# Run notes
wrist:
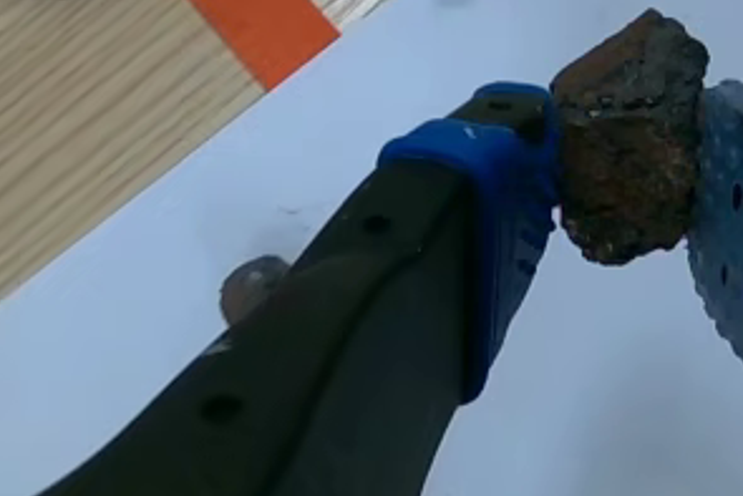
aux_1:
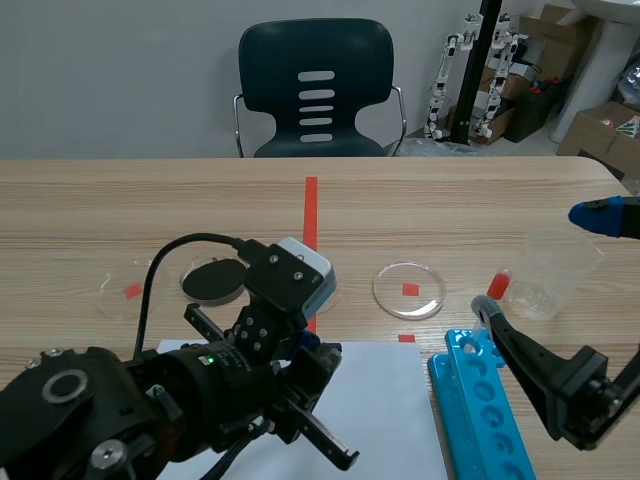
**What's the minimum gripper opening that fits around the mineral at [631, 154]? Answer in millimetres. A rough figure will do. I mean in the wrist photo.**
approximately 19 mm

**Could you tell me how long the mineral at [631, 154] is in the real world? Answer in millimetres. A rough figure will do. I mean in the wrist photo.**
approximately 36 mm

